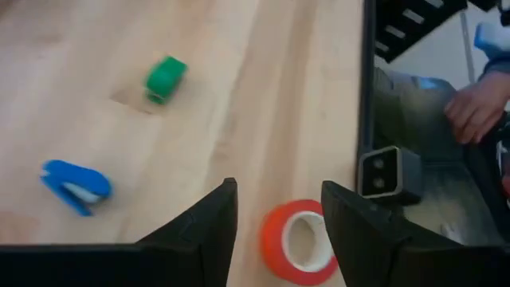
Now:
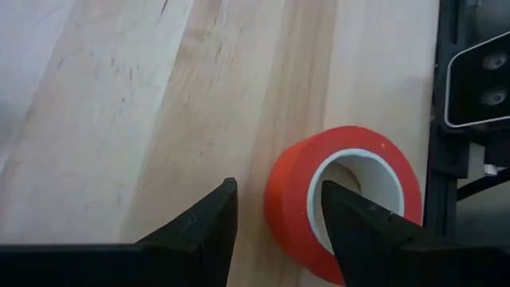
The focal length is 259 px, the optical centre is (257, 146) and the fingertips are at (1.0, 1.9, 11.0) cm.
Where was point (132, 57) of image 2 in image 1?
[187, 157]
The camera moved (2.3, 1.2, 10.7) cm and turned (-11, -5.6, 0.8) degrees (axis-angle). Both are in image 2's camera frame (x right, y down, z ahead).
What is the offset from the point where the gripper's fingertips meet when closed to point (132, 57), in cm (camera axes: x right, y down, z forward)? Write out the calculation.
Match in image 1: (187, 157)
Lens distortion: small
With the camera's turn undone = (187, 157) rotated by (11, 5.6, -0.8) degrees = (213, 108)
Parallax in x = 213 - 132 = 81 px
Pixels from centre = 213 - 257 = -44 px
Depth = (focal length × move right - pixels from centre × move ahead) / parallax = (259 × 2.3 - (-44) × 10.7) / 81 = (595.7 - (-470.8)) / 81 = 1066.5 / 81 = 13.2 cm
Right of the camera = (x - centre x) × depth / focal length = (132 - 257) × 13.2 / 259 = -6.4 cm
Down from the camera = (y - centre y) × depth / focal length = (57 - 146) × 13.2 / 259 = -4.5 cm
From the fingertips = (right, down, depth) - fingertips = (-6.4, -4.5, 13.2) - (1.0, 1.9, 11.0) = (-7.4, -6.4, 2.2) cm
Would the fingertips close on that exact spot? no
